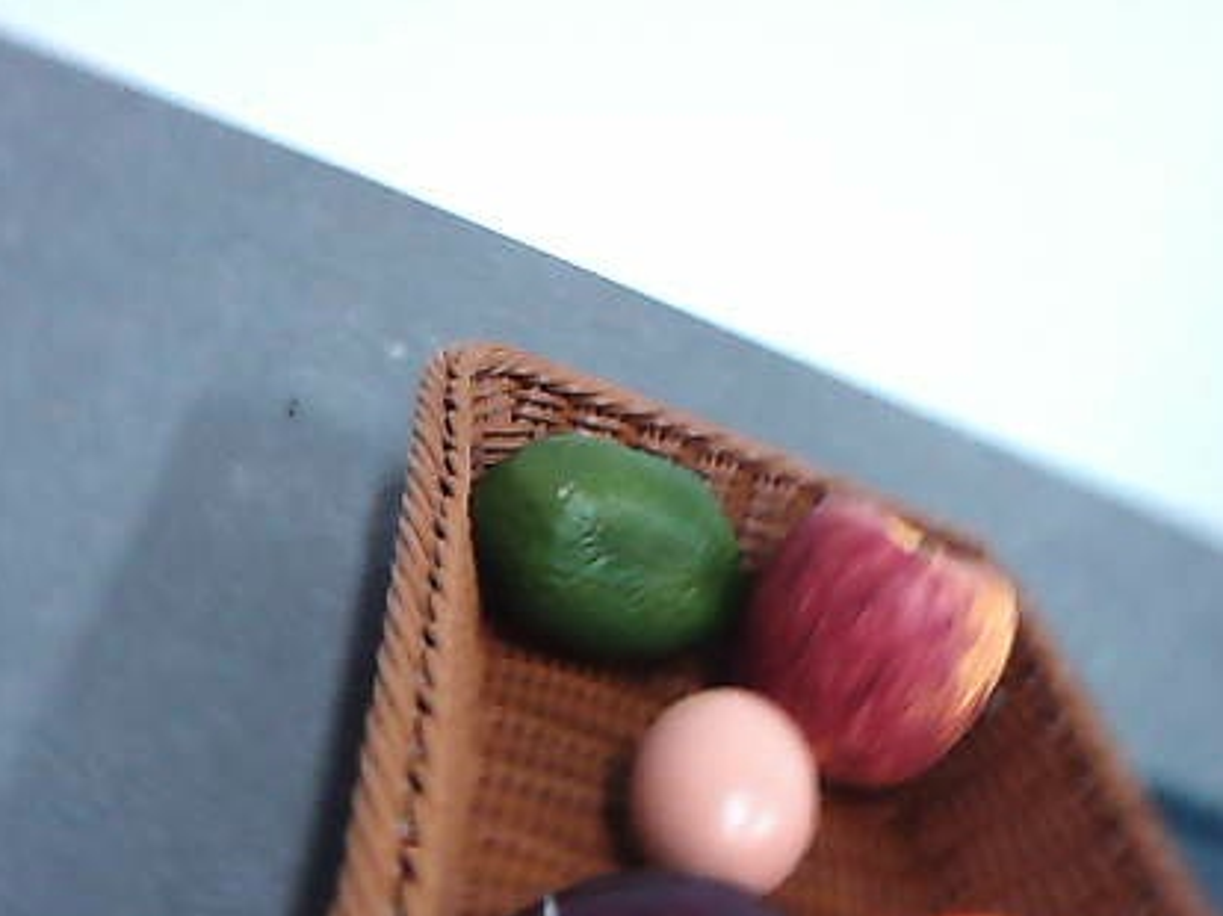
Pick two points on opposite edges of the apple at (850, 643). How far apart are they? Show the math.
Physical size ≈ 6.8 cm
Edge pixels: (754, 593), (982, 711)
Apparent size = √((982 - 754)² + (711 - 593)²) = 257 px
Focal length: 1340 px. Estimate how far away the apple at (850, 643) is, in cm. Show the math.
Depth = focal length · physical size / apparent size = 1340 · 6.8 / 257 = 35.5 cm
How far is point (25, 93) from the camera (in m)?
0.573
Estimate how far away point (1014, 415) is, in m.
0.789
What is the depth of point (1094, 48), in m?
0.671
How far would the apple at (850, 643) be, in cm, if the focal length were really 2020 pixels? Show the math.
Depth = focal length · physical size / apparent size = 2020 · 6.8 / 257 = 53.4 cm
